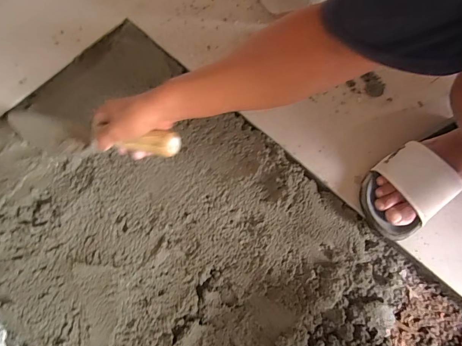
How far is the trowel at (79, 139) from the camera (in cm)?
44.4
